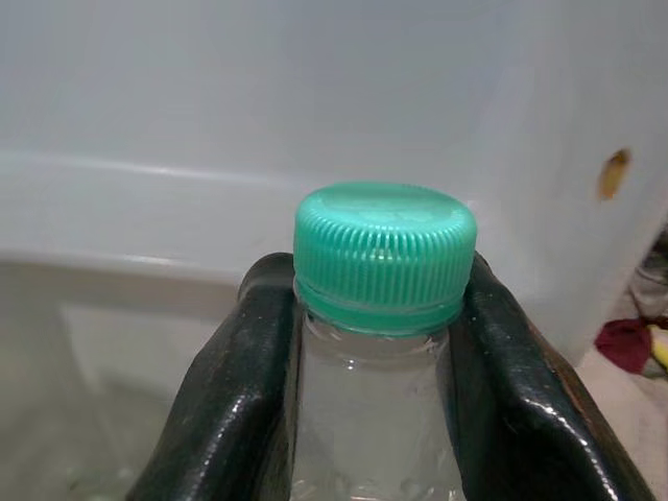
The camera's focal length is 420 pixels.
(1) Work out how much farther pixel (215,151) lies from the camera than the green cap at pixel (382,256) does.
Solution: 12.6 centimeters
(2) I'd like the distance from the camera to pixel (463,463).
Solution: 7.2 centimeters
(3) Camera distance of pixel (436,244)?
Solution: 6.4 centimeters
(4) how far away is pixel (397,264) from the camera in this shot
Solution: 6.3 centimeters
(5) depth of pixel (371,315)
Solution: 6.6 centimeters
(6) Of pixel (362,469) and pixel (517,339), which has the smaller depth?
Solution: pixel (517,339)
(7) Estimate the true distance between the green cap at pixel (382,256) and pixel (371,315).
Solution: 1.0 centimeters
